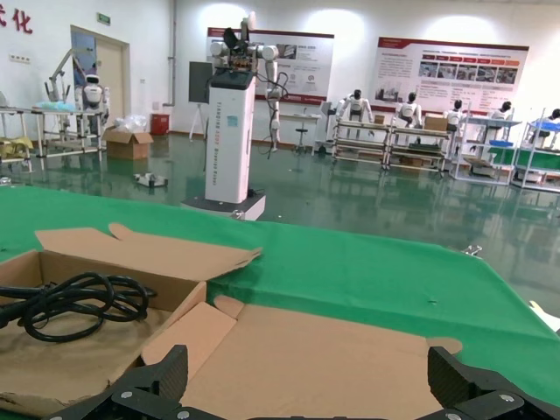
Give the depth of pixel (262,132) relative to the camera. About 6.25 m from the camera.
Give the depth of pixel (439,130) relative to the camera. About 5.89 m from the camera.
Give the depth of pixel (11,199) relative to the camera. About 0.79 m from the camera.
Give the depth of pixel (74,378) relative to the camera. About 0.32 m from the camera.
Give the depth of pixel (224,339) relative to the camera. About 0.37 m from the camera.
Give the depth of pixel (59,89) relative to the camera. About 5.03 m from the camera.
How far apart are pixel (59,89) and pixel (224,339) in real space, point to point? Roughly 6.00 m.
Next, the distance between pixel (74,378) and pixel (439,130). ~6.48 m
